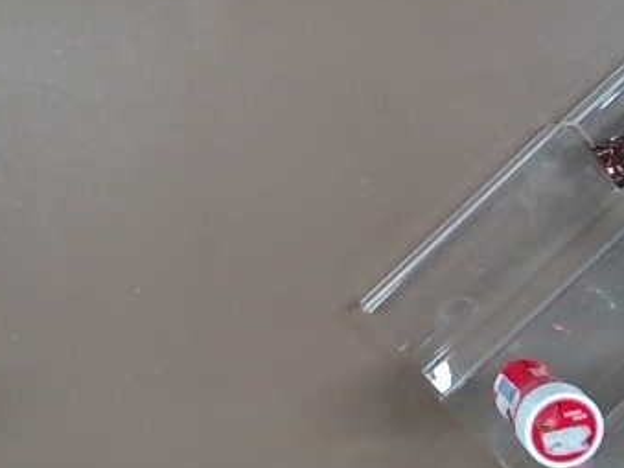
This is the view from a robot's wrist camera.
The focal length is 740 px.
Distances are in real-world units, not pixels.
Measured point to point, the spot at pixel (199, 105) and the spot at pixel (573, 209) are 32 centimeters apart.
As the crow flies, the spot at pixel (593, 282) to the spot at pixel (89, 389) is 44 centimeters.
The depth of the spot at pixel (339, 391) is 63 centimeters.
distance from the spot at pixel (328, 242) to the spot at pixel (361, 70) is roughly 15 centimeters
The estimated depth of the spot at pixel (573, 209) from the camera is 61 centimeters.
